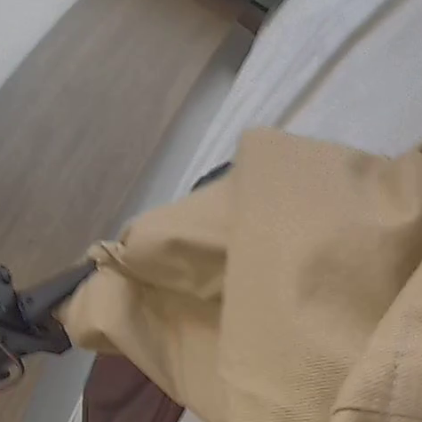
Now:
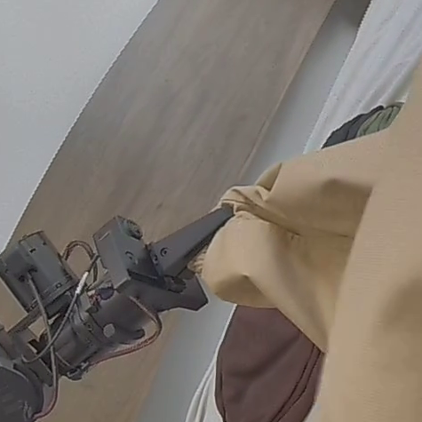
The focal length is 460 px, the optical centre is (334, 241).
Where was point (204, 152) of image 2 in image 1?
[78, 189]
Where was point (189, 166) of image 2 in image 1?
[63, 203]
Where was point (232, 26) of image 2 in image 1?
[115, 66]
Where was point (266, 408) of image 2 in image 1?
out of view
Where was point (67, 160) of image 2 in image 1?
out of view
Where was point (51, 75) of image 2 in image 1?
out of view
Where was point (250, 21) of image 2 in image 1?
[132, 63]
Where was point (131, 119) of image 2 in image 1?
[7, 152]
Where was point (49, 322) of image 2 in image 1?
out of view
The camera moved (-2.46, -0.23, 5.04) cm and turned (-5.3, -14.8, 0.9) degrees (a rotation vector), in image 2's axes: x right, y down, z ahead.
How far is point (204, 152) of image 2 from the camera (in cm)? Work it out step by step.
In image 1: (78, 189)
Lens distortion: too large to triangulate
Depth by eye: about 100.0 cm
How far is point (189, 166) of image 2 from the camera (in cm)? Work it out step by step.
In image 1: (63, 203)
Lens distortion: too large to triangulate
Depth by eye: about 98.3 cm
